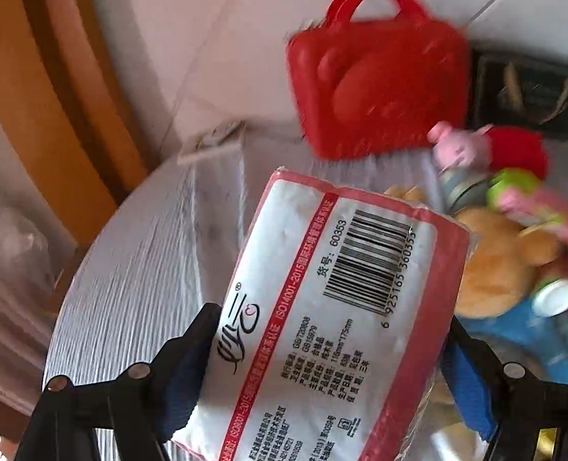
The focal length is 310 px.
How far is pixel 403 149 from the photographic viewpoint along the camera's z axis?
1.662ft

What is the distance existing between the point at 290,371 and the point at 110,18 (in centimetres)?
77.8

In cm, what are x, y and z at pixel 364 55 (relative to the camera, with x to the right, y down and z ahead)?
(10.6, -24.7, 37.6)

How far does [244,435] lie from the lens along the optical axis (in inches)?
3.18

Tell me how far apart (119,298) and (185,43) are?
518 mm

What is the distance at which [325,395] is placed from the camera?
7.9 cm

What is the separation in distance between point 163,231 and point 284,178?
455 mm

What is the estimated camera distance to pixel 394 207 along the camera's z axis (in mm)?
92

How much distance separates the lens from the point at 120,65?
0.587m

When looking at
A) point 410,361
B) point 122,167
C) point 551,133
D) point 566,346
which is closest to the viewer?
point 410,361

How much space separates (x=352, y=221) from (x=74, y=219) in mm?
933

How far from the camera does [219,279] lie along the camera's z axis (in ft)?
1.338

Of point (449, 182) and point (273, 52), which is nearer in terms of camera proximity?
point (449, 182)

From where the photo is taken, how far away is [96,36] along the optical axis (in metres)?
0.479

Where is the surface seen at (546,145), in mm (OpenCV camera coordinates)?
(523, -173, 442)

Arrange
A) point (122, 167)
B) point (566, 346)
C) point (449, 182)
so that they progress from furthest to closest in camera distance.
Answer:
1. point (122, 167)
2. point (449, 182)
3. point (566, 346)

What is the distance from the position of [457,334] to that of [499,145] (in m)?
0.412

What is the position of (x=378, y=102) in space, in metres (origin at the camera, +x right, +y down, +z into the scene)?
(0.134, -0.190, 0.413)

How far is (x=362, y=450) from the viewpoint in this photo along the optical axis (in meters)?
0.072

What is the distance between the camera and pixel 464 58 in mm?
371

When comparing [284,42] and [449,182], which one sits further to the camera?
[284,42]

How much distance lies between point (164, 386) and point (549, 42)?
2.824 feet

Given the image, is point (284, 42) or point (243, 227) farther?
point (284, 42)
